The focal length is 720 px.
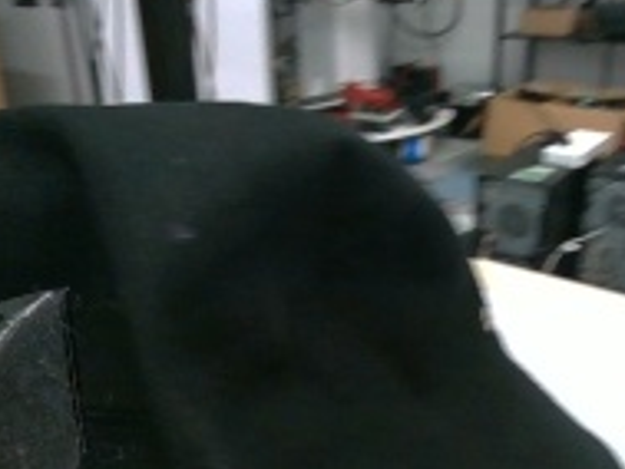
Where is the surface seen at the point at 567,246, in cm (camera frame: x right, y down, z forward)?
(59.0, 2.8, 166.0)

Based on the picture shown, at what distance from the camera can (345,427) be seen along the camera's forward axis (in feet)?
0.625

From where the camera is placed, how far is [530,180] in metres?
1.575

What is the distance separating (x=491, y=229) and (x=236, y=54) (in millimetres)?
1244

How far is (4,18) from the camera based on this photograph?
88.96 inches

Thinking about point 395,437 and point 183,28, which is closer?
point 395,437

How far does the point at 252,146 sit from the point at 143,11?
136.3cm

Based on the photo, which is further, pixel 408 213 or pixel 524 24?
pixel 524 24

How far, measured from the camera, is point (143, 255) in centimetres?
14.6

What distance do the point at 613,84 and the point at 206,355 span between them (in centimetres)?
334.7

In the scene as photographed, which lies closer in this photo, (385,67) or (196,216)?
(196,216)

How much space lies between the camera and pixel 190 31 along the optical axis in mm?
1470

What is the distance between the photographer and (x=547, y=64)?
10.949 ft

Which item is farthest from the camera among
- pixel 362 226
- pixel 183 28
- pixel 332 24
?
pixel 332 24

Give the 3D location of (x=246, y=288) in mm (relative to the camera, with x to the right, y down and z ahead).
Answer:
(-15, 13, 168)

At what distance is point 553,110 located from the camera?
2625 mm

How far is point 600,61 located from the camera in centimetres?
317.2

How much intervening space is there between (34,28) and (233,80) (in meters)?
0.646

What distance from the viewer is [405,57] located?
3.662m

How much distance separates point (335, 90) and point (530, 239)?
5.829ft

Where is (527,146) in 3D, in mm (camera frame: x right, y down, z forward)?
(538, -217, 1811)

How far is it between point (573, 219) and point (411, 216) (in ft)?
5.252

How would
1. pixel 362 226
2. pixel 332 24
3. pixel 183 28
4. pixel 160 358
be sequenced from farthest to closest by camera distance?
pixel 332 24 → pixel 183 28 → pixel 362 226 → pixel 160 358
